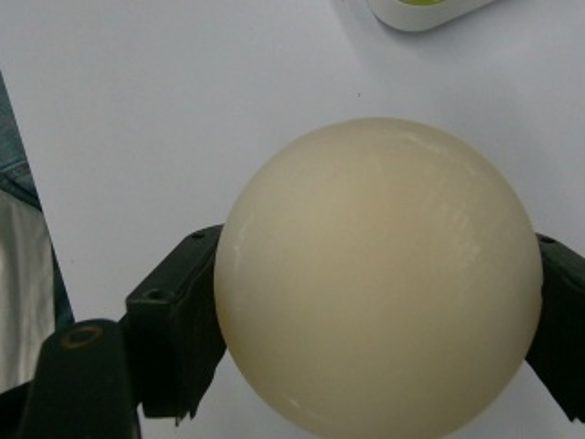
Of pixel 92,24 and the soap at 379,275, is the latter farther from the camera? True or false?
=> false
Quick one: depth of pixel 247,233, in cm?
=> 7.6 centimeters
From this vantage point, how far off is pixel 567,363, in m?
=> 0.070 meters
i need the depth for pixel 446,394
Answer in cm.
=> 6.9 centimeters
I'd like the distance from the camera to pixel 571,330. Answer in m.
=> 0.069 meters
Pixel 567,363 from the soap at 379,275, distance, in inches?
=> 1.6 inches
